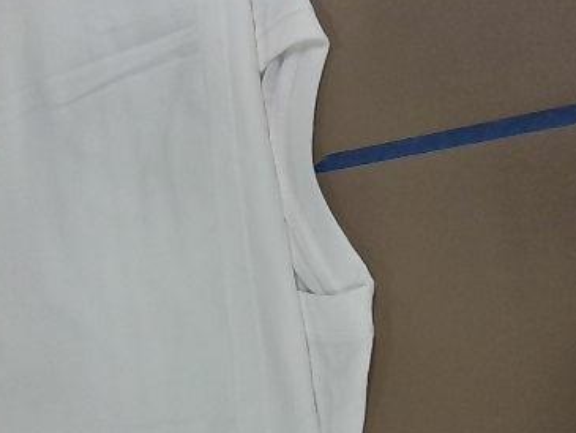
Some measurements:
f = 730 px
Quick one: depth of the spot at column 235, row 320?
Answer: 43.7 cm
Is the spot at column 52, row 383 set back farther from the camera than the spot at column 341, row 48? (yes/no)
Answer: Yes
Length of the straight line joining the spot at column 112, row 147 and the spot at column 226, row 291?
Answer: 13.5 cm
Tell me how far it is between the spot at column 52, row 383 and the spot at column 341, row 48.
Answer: 29.5 cm
